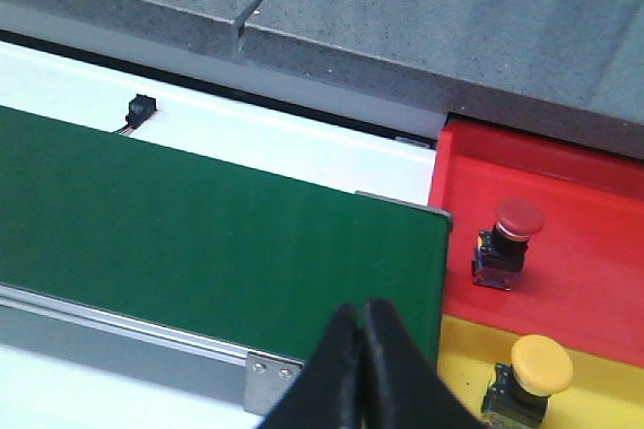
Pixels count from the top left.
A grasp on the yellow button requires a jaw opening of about 35 millimetres.
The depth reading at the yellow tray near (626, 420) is 399 millimetres.
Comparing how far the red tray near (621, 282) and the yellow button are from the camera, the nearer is the yellow button.
